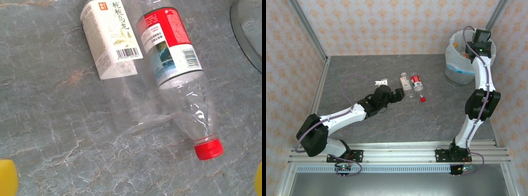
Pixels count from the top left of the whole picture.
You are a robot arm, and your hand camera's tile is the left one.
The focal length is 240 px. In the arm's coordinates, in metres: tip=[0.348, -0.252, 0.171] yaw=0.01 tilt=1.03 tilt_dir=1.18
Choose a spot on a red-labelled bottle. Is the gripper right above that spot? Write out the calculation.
Red-labelled bottle: at (175, 66)
Where the gripper would land: (42, 188)
Gap right in the image ≈ 0.119 m
Gap up in the image ≈ 0.133 m
Image right, in the arm's axes = (cos(yaw), sin(yaw)) = (cos(0.01), sin(0.01)) = (1.000, 0.010)
Image up, in the arm's axes = (-sin(yaw), cos(yaw)) = (-0.010, 1.000)
Move = gap right · image right + gap up · image up = 0.119 · (1.000, 0.010) + 0.133 · (-0.010, 1.000) = (0.118, 0.134) m
Goal = tip + move = (0.348, -0.252) + (0.118, 0.134) = (0.466, -0.118) m
Length of the move = √(0.118² + 0.134²) = 0.179 m
Lined up (within 0.02 m)? 0.179 ≥ 0.02, so no
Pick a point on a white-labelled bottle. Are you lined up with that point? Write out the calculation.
White-labelled bottle: at (114, 40)
Where the gripper would land: (42, 188)
Gap right in the image ≈ 0.040 m
Gap up in the image ≈ 0.146 m
Image right, in the arm's axes = (cos(yaw), sin(yaw)) = (cos(0.01), sin(0.01)) = (1.000, 0.010)
Image up, in the arm's axes = (-sin(yaw), cos(yaw)) = (-0.010, 1.000)
Move = gap right · image right + gap up · image up = 0.040 · (1.000, 0.010) + 0.146 · (-0.010, 1.000) = (0.039, 0.146) m
Goal = tip + move = (0.348, -0.252) + (0.039, 0.146) = (0.387, -0.106) m
Length of the move = √(0.039² + 0.146²) = 0.151 m
Lined up (within 0.02 m)? 0.151 ≥ 0.02, so no
